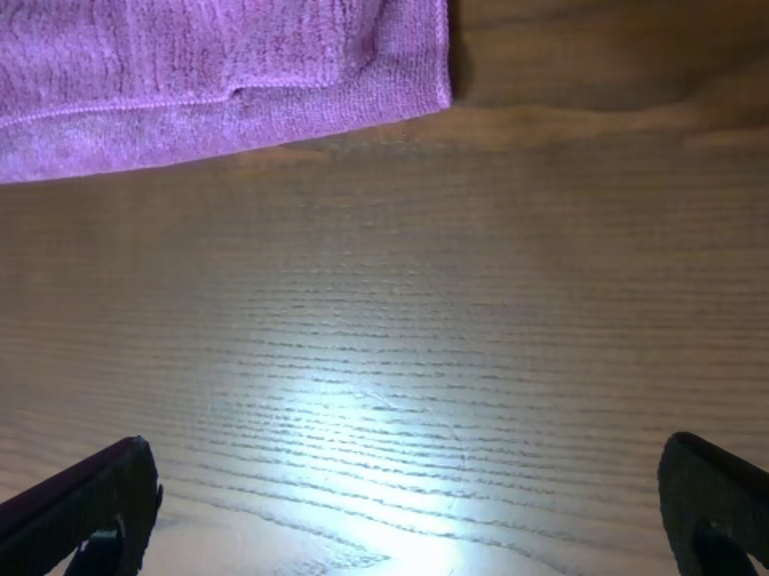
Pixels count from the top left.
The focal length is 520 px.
Euclidean distance, fingertips → the purple cloth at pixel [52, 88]?
Answer: approx. 9.5 in
